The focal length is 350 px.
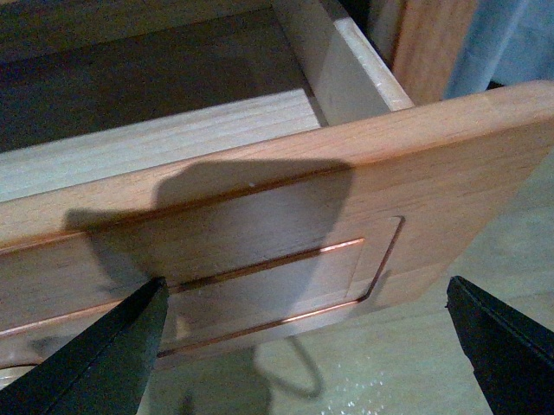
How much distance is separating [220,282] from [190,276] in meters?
0.01

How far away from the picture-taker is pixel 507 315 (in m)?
0.08

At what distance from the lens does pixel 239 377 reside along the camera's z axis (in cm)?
43.1

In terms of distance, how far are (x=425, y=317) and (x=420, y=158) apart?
0.43m

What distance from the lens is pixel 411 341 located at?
0.44m

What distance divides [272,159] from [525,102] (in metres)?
0.06

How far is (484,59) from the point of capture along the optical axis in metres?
0.53

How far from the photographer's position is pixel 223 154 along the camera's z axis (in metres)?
0.08

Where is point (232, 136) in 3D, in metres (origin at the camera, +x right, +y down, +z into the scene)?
(-0.031, -0.053, 0.240)

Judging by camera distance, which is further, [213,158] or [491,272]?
[491,272]

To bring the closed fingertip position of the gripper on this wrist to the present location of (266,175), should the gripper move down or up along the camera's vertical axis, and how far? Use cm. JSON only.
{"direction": "up", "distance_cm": 3.1}

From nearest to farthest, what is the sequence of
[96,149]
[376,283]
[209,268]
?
[209,268], [376,283], [96,149]

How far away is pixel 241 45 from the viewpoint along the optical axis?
0.30m

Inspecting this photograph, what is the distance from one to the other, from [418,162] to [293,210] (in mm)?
33

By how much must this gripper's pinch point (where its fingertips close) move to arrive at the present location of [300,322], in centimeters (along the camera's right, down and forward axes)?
(0.3, 3.0, 6.4)

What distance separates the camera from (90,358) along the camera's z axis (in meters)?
0.07

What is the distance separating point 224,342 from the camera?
15.9 centimetres

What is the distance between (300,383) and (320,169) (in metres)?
0.41

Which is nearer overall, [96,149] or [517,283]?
[96,149]

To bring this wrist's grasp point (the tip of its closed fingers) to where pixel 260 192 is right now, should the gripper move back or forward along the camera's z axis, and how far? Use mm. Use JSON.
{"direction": "back", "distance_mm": 22}

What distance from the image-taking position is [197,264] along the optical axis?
9.9cm

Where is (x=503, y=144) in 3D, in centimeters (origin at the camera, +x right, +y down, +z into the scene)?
(5.7, -1.7, 8.7)

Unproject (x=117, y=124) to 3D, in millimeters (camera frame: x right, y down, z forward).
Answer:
(-121, -66, 259)

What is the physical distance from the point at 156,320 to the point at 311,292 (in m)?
0.07

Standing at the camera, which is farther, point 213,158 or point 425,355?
point 425,355

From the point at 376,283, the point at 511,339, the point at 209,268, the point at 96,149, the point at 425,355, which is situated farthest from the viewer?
the point at 425,355

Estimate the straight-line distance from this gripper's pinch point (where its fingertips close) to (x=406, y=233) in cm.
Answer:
4.1
